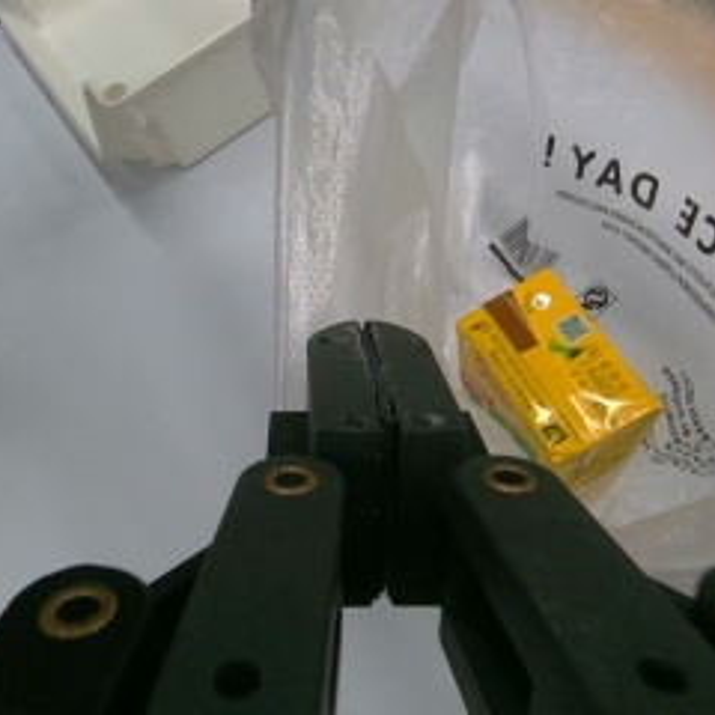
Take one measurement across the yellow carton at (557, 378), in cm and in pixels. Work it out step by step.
Physical size: about 4.6 cm
Edge pixels: (501, 425), (607, 338)
Size in the image = sqrt((607 - 501)^2 + (425 - 338)^2) = 137 px
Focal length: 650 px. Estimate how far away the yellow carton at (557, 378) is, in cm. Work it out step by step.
Distance from the camera = focal length * physical size / size in the image = 650 * 4.6 / 137 = 21.8 cm
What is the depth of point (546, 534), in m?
0.06
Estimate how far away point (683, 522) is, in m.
0.27
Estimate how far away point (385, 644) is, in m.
0.29
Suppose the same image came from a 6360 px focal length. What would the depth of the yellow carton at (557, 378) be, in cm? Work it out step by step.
Distance from the camera = focal length * physical size / size in the image = 6360 * 4.6 / 137 = 213.5 cm
